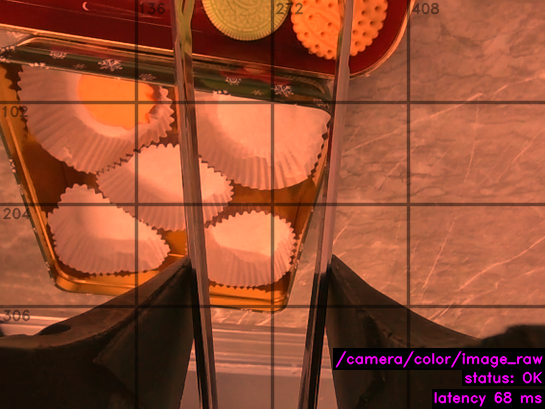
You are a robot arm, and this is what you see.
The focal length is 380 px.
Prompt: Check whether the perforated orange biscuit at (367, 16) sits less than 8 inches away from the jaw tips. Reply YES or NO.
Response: YES

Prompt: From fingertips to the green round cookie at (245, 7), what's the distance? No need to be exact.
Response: 5 inches

